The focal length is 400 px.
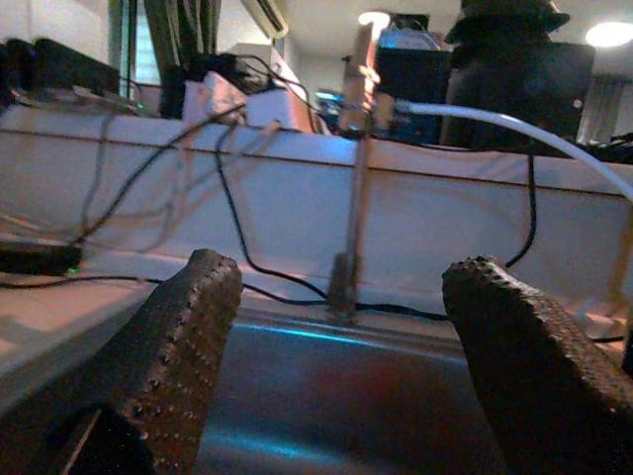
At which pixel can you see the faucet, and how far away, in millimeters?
(359, 198), 486 millimeters

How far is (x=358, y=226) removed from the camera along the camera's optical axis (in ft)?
1.62

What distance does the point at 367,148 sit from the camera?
0.47 m

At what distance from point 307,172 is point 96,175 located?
30.9cm

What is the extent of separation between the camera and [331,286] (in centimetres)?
47.9

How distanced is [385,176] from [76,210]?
1.486ft

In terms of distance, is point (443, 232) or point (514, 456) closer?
point (514, 456)

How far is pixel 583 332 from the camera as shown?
6.8cm

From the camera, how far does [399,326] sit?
0.51 m

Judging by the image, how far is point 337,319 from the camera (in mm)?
506

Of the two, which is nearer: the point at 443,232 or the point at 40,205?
the point at 443,232

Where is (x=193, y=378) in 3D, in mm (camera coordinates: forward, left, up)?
(70, 22, -26)

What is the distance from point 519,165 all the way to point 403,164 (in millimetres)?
137

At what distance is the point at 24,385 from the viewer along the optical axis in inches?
12.69

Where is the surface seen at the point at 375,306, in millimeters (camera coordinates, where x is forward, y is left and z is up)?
(544, -81, -102)

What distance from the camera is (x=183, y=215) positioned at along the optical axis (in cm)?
56.2

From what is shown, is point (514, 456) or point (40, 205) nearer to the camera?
point (514, 456)

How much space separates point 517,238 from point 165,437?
519 mm
